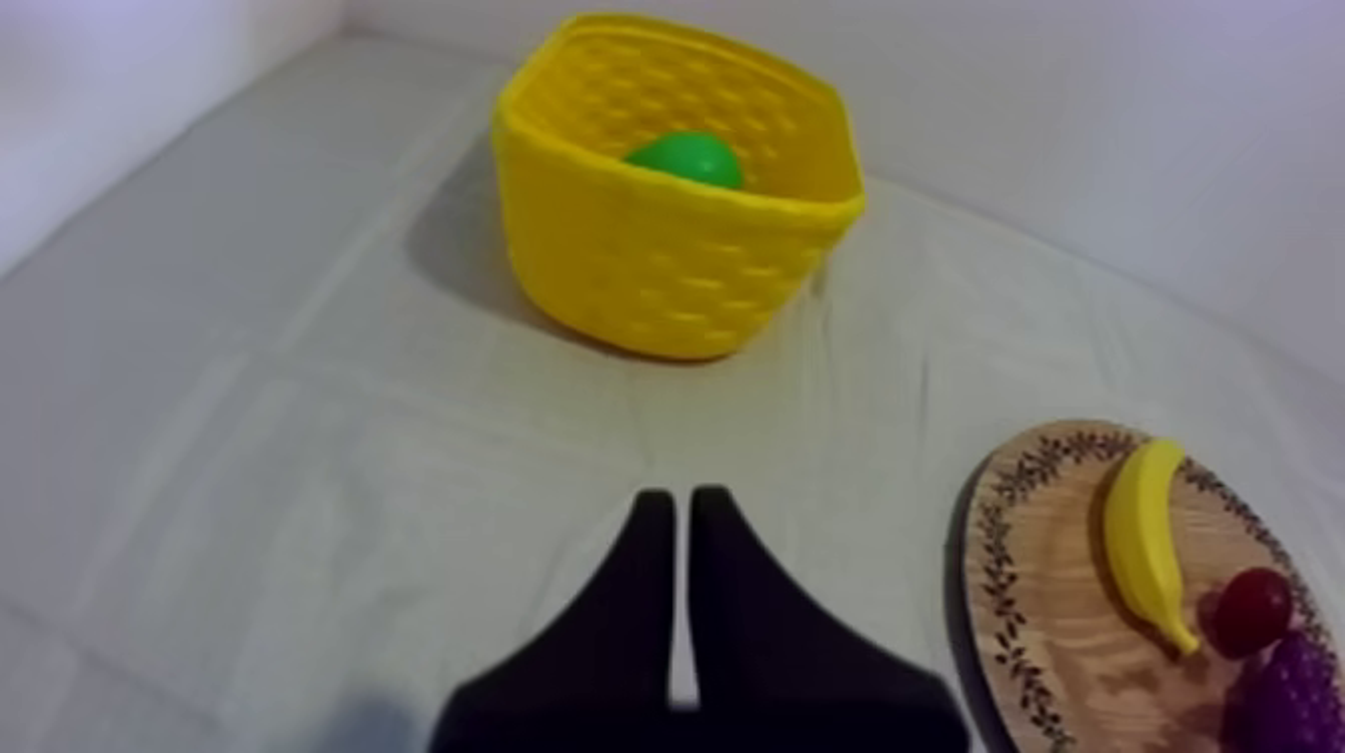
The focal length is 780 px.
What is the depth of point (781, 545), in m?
0.355
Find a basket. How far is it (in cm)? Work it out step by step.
Position in the image: (661, 263)
Opposite edges: (492, 134), (833, 248)
Size in pixels = sqrt((833 - 492)^2 + (248 - 134)^2) = 360 px
Physical size ≈ 17.9 cm
Depth = focal length * physical size / size in pixels = 780 * 17.9 / 360 = 38.8 cm
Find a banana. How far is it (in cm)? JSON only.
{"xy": [1147, 539], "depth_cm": 36.0}
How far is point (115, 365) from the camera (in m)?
0.331
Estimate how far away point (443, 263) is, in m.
0.448
